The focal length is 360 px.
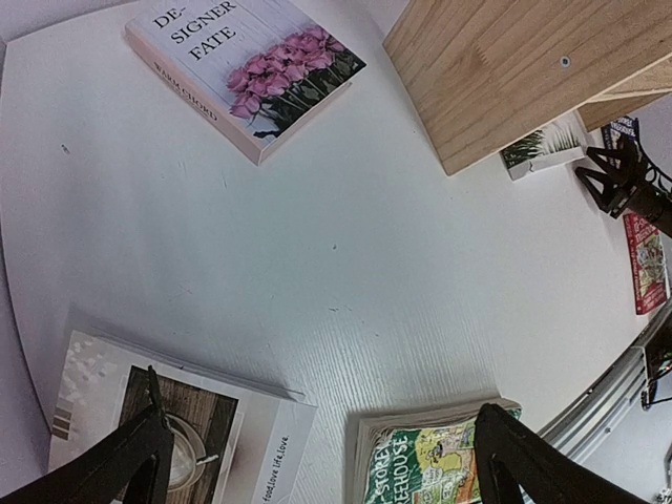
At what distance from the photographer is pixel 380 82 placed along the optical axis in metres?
0.405

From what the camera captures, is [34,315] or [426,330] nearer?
[34,315]

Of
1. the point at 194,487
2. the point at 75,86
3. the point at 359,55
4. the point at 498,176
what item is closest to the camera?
the point at 194,487

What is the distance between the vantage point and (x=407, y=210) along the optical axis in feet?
1.265

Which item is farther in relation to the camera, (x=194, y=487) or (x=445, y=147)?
(x=445, y=147)

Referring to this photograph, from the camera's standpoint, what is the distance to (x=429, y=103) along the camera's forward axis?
0.386 m

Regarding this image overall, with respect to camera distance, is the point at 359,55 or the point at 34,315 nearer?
the point at 34,315

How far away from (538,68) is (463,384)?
33.9 cm

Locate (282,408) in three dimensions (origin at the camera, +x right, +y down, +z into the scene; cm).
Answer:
(-3.6, 13.7, 27.8)

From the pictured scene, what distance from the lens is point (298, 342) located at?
333 millimetres

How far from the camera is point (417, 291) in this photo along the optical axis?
0.374 m

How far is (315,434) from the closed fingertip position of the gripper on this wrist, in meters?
0.266

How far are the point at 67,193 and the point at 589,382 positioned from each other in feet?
2.455

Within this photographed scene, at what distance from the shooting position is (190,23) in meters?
0.308

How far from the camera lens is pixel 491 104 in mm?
303

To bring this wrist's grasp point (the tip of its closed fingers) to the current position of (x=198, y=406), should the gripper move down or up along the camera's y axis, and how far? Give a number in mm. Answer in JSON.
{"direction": "down", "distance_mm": 80}

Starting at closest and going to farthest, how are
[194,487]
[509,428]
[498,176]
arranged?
1. [509,428]
2. [194,487]
3. [498,176]

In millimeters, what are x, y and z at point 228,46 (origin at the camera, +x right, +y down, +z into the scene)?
(-99, -202, 315)

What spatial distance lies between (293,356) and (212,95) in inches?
10.22

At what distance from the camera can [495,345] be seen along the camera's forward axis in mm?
393

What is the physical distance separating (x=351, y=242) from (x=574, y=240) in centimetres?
37.3

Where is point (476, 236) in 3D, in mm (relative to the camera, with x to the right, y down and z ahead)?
(181, -11, 407)

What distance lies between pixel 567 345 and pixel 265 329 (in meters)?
0.430

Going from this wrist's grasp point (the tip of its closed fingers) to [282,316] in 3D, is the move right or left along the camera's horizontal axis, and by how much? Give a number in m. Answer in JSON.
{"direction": "left", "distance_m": 0.041}

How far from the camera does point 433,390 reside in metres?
0.363

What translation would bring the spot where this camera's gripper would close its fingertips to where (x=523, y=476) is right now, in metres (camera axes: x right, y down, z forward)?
(0.047, 0.001, -0.030)

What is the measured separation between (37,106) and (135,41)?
0.448 ft
